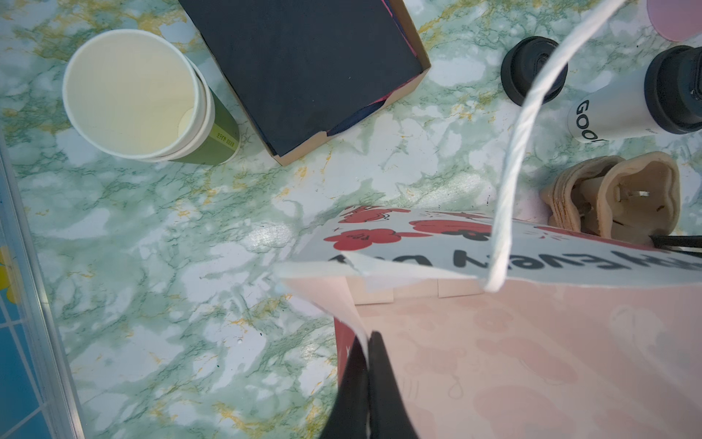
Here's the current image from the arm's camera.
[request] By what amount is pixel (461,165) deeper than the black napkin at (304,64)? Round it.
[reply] ~0.08 meters.
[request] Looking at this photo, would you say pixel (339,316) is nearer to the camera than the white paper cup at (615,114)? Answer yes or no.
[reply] Yes.
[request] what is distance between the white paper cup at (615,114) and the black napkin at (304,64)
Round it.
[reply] ~0.39 meters.
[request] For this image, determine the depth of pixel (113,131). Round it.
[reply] ~0.19 meters.
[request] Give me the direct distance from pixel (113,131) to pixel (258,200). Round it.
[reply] ~0.14 meters.
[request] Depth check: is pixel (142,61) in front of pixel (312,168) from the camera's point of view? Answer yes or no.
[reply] Yes.
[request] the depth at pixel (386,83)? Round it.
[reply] ~0.28 meters.
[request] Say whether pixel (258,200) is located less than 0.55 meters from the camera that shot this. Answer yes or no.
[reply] Yes.
